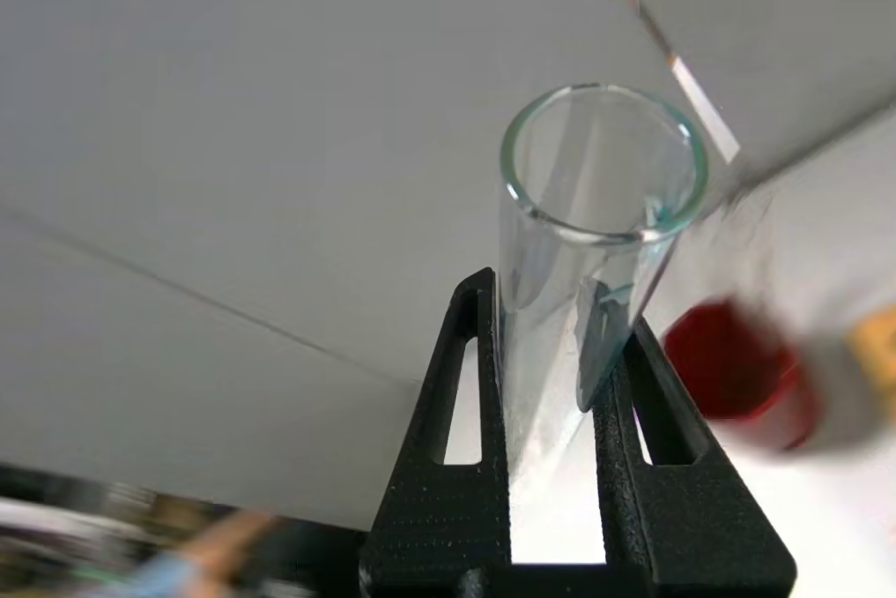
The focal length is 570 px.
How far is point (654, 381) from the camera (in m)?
0.096
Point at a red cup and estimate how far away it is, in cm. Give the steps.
Position in the image: (736, 362)
Edge pixels: (700, 304), (788, 448)
Size in pixels = sqrt((788 - 700)^2 + (448 - 304)^2) = 169 px
Real size: about 10.7 cm
Depth = focal length * real size / size in pixels = 570 * 10.7 / 169 = 36.1 cm
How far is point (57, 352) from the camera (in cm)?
53.5
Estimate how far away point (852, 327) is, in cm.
37.9
